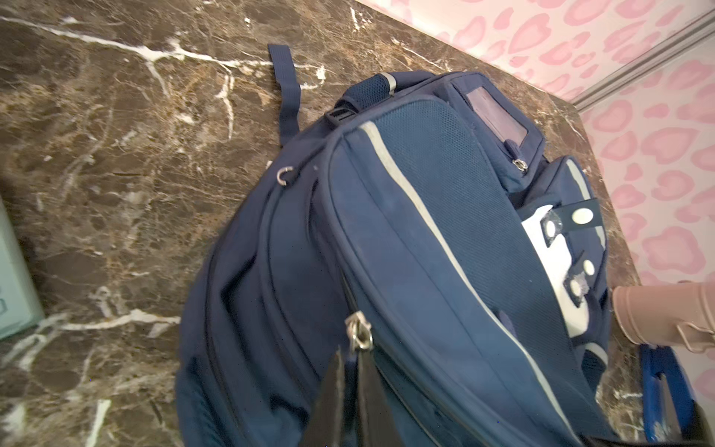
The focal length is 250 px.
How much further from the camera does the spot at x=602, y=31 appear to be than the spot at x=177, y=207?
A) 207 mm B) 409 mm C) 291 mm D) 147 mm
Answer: C) 291 mm
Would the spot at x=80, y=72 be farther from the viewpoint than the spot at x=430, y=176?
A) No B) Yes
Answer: B) Yes
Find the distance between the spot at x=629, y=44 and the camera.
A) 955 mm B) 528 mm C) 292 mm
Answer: B) 528 mm
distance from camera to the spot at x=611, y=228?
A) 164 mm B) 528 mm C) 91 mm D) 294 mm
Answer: B) 528 mm
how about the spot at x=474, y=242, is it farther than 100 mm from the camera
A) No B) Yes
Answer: B) Yes
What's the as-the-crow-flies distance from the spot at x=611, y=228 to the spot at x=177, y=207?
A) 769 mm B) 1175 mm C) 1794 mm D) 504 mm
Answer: A) 769 mm
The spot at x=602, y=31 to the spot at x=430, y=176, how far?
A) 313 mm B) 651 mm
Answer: B) 651 mm
